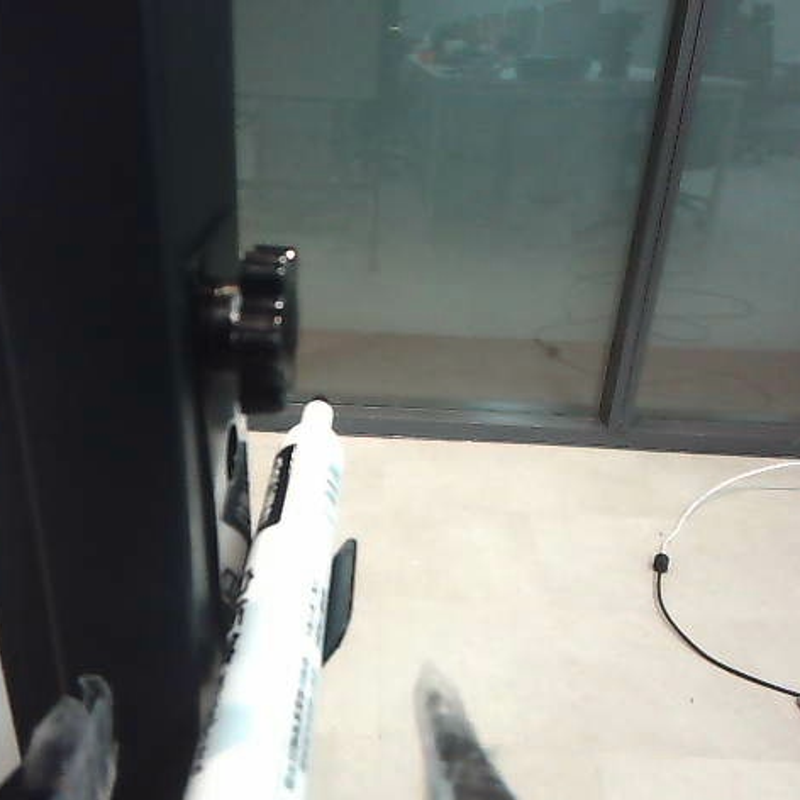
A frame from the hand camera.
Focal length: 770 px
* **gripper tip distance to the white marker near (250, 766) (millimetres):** 8
